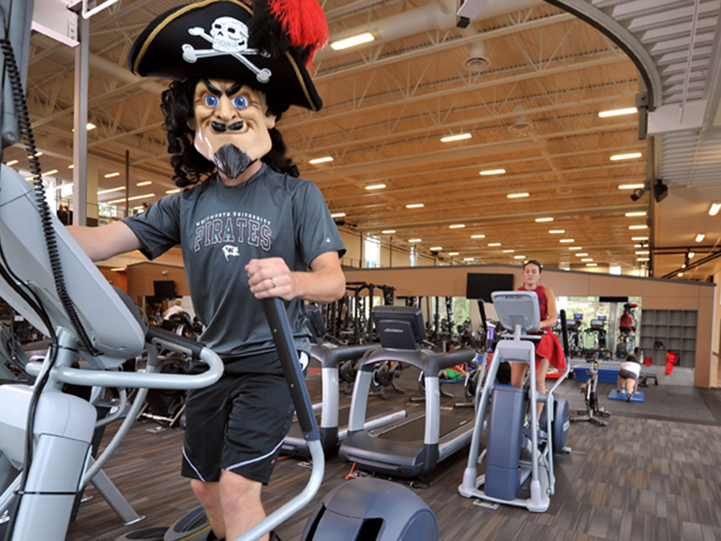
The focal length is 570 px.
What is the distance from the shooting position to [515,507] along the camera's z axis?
10.8 feet

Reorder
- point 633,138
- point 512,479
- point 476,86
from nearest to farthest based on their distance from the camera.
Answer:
point 512,479 < point 476,86 < point 633,138

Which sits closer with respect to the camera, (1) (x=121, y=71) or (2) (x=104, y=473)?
(2) (x=104, y=473)

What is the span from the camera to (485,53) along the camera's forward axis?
8.11 meters

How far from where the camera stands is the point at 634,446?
189 inches

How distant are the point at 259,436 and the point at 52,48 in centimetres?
951

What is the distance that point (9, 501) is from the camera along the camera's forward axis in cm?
137

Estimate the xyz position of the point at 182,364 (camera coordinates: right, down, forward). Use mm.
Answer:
(-1218, 655, 4077)

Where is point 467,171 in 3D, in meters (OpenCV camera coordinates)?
(2.70, -2.46, 13.88)

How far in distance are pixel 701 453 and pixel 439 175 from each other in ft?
35.0

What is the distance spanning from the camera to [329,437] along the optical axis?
14.0 feet

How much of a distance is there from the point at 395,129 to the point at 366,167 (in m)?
1.61

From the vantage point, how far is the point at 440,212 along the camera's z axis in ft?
61.4

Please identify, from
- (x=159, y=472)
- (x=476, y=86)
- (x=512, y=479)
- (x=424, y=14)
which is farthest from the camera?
(x=476, y=86)

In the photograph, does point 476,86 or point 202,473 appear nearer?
point 202,473

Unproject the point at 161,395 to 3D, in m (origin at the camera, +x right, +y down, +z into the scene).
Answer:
(-1.62, 1.04, 4.87)

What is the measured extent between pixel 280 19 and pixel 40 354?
999mm

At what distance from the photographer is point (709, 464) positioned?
422 cm

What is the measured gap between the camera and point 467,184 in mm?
14880

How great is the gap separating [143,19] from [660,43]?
681 centimetres

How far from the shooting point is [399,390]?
7751mm

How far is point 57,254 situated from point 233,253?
1.88 feet

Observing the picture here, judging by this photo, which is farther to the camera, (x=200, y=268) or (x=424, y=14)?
(x=424, y=14)
